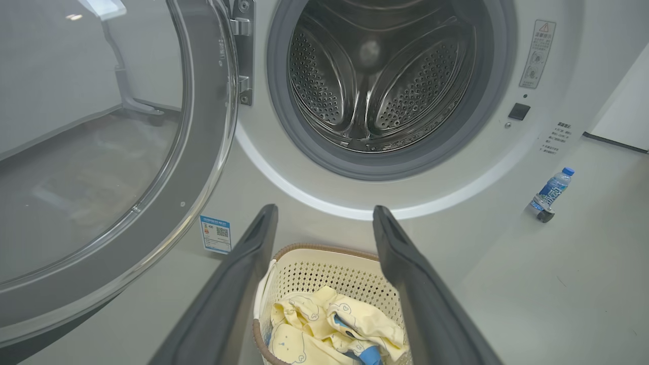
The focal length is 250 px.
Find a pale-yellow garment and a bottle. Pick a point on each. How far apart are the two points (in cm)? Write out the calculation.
Pale-yellow garment: pixel (307, 311), depth ≈ 47.6 cm
Bottle: pixel (555, 186), depth ≈ 101.9 cm
Gap across the image ≈ 102.8 cm
Depth gap = 101.9 − 47.6 = 54.3 cm
Distance = √(gap across the image² + depth gap²) = √(102.8² + 54.3²) = 116.3 cm
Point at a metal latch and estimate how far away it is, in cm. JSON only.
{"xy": [242, 22], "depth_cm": 31.5}
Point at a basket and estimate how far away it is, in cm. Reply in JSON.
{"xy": [307, 266], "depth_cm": 52.3}
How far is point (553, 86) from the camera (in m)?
0.316
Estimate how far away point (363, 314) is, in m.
0.449
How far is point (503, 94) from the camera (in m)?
0.337
